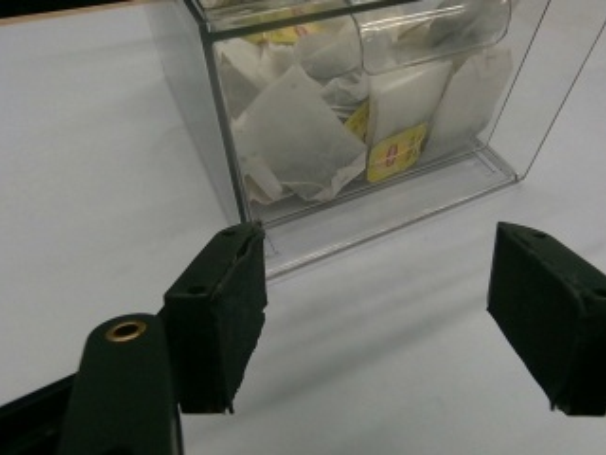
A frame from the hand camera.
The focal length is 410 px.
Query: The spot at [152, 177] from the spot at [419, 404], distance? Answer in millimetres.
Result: 175 millimetres
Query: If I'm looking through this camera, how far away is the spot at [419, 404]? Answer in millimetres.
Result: 149 millimetres
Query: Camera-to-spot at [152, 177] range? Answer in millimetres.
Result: 230 millimetres
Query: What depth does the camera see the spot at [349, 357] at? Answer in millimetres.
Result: 162 millimetres
